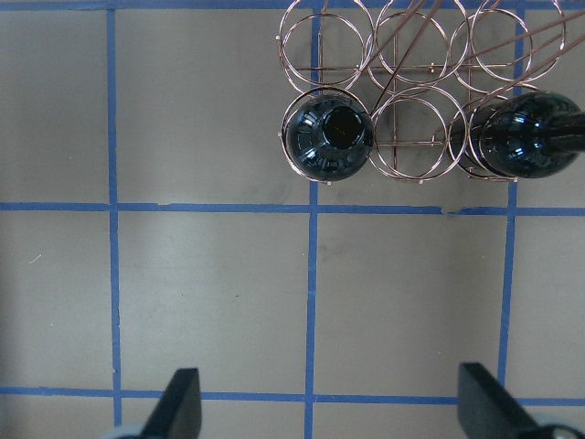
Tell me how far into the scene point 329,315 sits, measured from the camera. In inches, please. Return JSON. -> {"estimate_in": 20.7}
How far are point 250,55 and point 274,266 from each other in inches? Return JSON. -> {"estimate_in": 10.0}
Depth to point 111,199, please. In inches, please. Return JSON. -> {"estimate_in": 20.4}
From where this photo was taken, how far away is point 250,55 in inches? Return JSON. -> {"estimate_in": 19.6}
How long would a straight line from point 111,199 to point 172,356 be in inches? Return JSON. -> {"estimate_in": 8.3}
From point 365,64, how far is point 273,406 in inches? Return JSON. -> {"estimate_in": 16.9}
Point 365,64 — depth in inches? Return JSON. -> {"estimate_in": 18.6}
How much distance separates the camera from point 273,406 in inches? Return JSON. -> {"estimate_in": 21.2}
